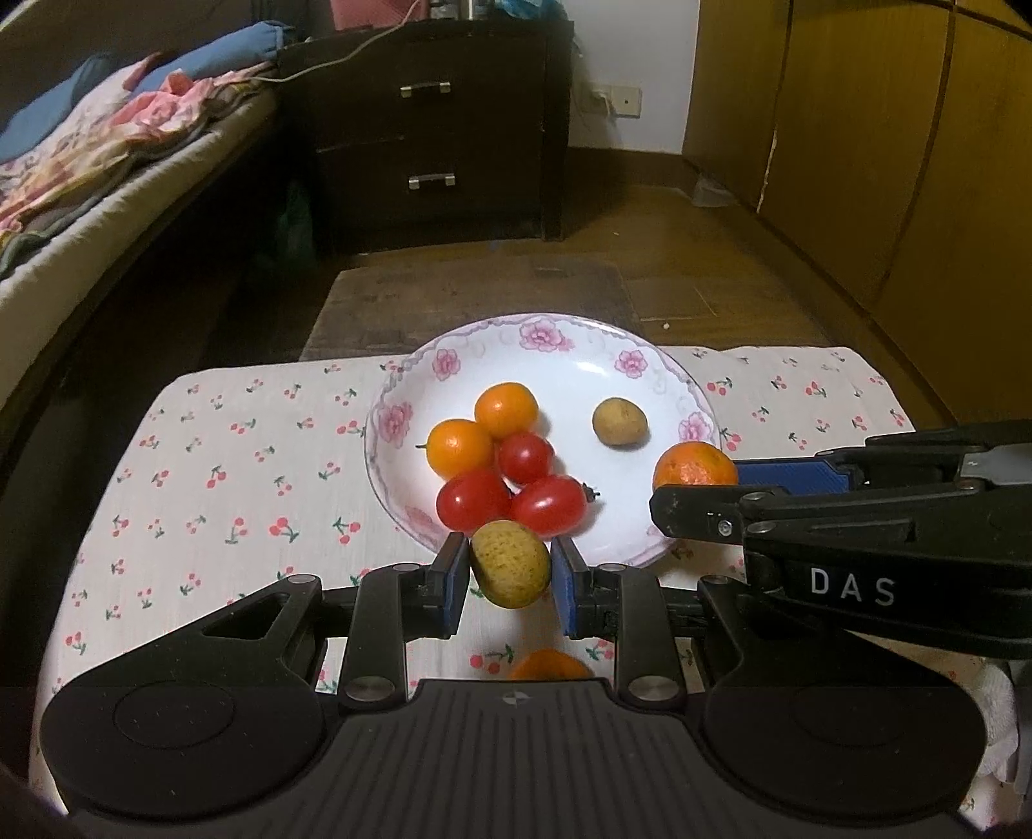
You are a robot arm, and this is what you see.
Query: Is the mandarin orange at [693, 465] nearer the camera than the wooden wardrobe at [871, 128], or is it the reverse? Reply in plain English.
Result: Looking at the mandarin orange at [693, 465] and the wooden wardrobe at [871, 128], what sits nearer the lens is the mandarin orange.
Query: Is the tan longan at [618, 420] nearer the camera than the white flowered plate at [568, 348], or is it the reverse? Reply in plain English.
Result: Looking at the tan longan at [618, 420] and the white flowered plate at [568, 348], what sits nearer the lens is the tan longan.
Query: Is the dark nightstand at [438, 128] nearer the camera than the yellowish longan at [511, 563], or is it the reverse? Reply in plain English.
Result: Looking at the dark nightstand at [438, 128] and the yellowish longan at [511, 563], what sits nearer the lens is the yellowish longan.
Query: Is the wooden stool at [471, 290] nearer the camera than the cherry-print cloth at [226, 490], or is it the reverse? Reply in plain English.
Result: Looking at the wooden stool at [471, 290] and the cherry-print cloth at [226, 490], what sits nearer the lens is the cherry-print cloth.
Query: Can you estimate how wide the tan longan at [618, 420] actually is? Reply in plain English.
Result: The physical width of the tan longan at [618, 420] comes out to 0.031 meters.
